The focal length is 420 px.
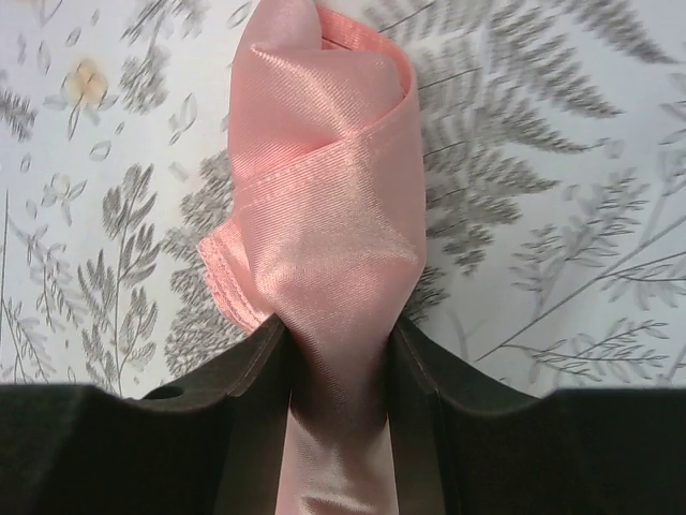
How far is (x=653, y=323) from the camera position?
138mm

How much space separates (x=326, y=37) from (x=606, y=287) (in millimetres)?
120

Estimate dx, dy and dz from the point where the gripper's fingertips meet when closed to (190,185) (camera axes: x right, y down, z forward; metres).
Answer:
(-0.054, -0.047, 0.003)

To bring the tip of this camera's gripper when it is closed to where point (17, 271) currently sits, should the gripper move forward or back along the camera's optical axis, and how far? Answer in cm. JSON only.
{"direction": "forward", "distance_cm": 2.6}

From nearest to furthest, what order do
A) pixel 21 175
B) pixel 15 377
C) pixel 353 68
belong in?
pixel 353 68 < pixel 21 175 < pixel 15 377

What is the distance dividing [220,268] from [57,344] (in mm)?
94

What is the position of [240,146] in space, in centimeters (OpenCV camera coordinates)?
(-3.1, -3.5, 12.6)

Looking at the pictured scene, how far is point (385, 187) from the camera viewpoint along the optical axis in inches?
4.42

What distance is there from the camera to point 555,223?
0.135 m

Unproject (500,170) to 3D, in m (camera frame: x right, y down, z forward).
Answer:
(0.050, -0.029, 0.133)

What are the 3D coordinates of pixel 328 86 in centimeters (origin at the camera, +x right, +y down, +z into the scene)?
(-0.4, -4.5, 10.7)

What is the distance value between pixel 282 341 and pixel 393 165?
0.056 m

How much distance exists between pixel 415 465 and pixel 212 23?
142 millimetres

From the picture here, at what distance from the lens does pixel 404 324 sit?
0.401 feet

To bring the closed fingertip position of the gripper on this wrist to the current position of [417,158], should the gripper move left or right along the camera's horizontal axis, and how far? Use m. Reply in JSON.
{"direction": "right", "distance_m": 0.022}

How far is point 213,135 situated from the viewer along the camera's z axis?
5.74 inches

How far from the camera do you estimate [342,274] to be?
0.382ft

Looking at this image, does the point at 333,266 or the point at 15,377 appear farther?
the point at 15,377

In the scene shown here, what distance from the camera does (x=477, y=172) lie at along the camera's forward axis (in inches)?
5.30

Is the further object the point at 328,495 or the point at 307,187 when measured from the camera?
the point at 328,495

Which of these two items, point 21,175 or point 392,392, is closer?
point 392,392

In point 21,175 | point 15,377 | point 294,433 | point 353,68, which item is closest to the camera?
point 353,68

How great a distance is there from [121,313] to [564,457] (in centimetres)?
17.6

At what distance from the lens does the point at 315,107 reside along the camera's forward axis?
10.9 cm

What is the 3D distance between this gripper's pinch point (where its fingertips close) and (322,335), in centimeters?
2.8

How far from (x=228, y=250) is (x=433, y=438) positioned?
101 mm

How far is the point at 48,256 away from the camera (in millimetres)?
171
